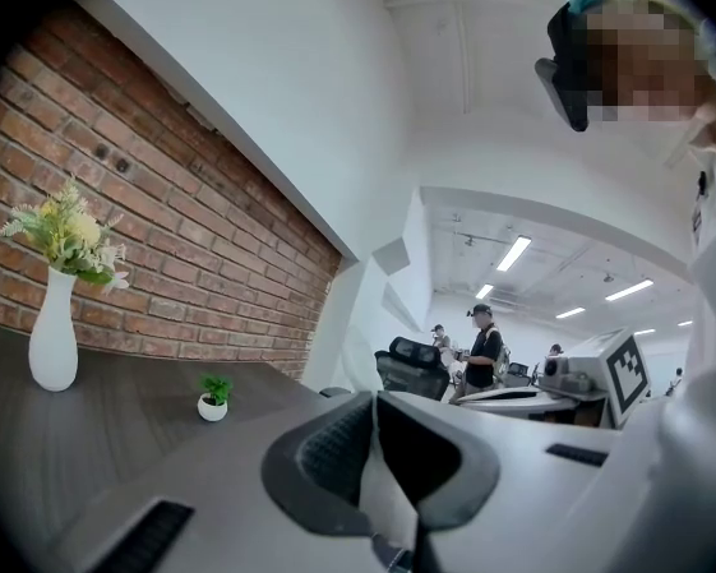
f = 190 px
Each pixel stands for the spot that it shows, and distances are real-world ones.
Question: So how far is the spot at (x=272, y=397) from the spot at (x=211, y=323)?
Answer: 0.32 m

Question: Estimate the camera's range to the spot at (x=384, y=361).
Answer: 1.21 m

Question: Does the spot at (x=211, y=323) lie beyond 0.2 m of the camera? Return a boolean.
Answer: true

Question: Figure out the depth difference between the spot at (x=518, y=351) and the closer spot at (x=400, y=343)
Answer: 2.41 m

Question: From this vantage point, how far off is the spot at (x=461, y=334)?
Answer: 4.25 m

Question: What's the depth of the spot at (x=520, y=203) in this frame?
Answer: 1.03 m

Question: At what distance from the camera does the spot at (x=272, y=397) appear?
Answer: 0.50 m

